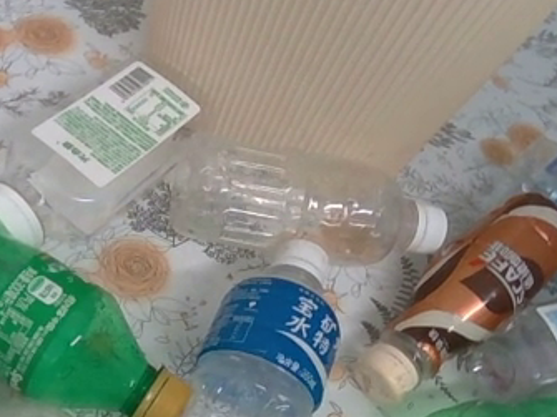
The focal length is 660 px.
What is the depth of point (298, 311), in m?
0.311
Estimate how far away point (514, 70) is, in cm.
57.4
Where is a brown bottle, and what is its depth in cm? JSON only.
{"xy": [479, 283], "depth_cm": 36.4}
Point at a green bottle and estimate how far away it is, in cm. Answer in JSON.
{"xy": [35, 326], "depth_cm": 28.0}
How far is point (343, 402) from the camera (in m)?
0.366
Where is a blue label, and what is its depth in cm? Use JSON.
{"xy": [276, 321], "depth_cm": 30.6}
